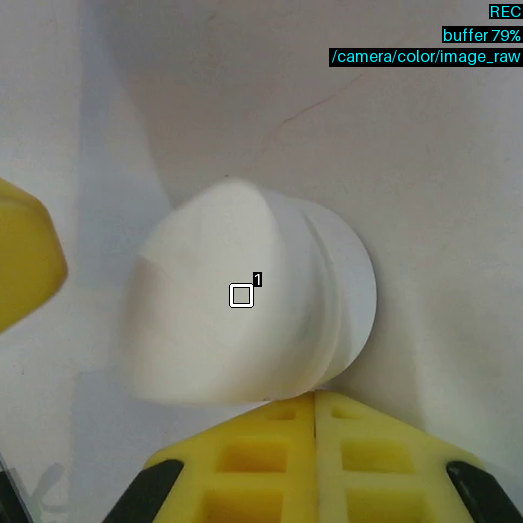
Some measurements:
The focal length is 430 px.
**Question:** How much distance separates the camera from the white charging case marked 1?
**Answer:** 2.7 inches

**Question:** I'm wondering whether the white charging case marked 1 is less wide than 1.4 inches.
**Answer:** no

